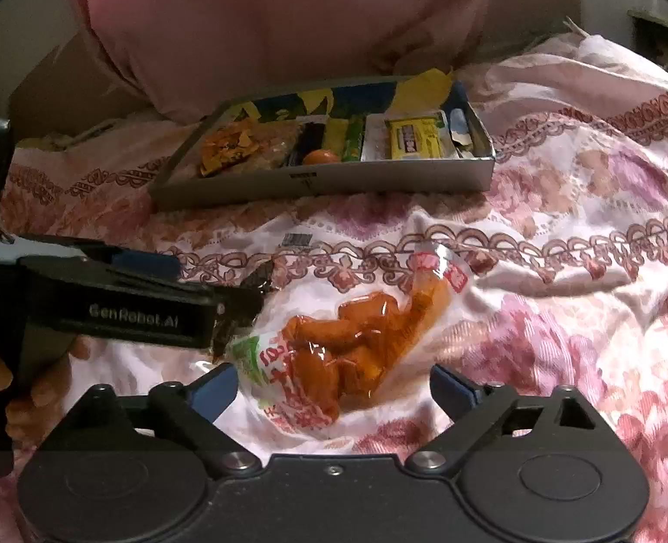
Query: Tell me the distance between the camera and the yellow pack seen at (417,136). Answer in metres.
Result: ~0.30 metres
Query: So how far away from us is the tray seen at (330,179) in this picture? Answer in metres.
Result: ~0.28 metres
Query: Guess how far the dark packet seen at (257,276) is from the lens. Answer in metres.
Result: ~0.24 metres
Query: When you look at this photo, can you tell me which of the two, the point at (287,284) or the point at (440,182), is positioned farther away from the camera that took it?
Result: the point at (440,182)
Query: What depth would a depth sensor at the camera report for the point at (287,70)? Answer in metres.
Result: ~0.60 metres
Query: How far into the scene is the point at (212,273), counting from the camera? Answer in metres.
Result: ~0.25 metres
